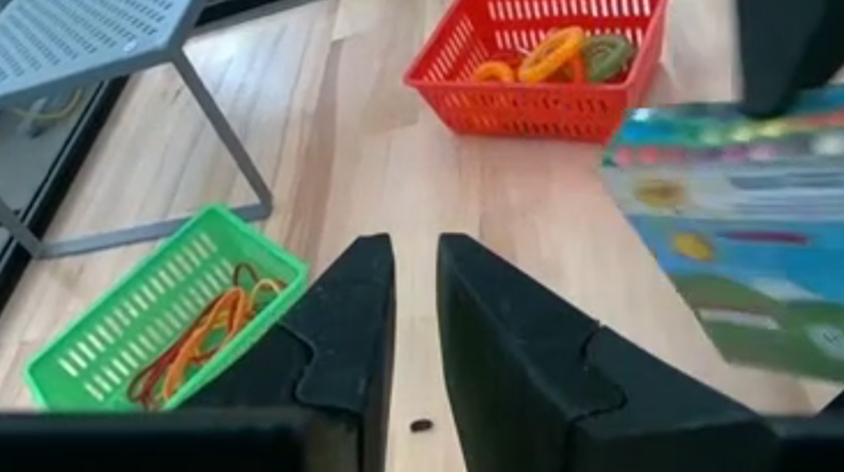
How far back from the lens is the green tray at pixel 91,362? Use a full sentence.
From the viewpoint of this photo, the green tray at pixel 91,362 is 457 millimeters away.
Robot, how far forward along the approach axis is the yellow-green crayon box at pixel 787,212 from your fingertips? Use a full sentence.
The forward distance from the fingertips along the tool axis to the yellow-green crayon box at pixel 787,212 is 79 millimeters.
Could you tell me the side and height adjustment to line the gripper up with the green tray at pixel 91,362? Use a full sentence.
Relative to where the gripper currently aims, the green tray at pixel 91,362 lies 170 millimeters to the left and 227 millimeters down.
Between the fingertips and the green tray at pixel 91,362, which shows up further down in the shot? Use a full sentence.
The green tray at pixel 91,362 is further down in the shot.
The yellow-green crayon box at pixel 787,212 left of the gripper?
no
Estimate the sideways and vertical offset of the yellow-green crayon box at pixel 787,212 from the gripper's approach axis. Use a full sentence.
To center the yellow-green crayon box at pixel 787,212 on the tool axis, the gripper moves 103 millimeters to the right and 28 millimeters down.
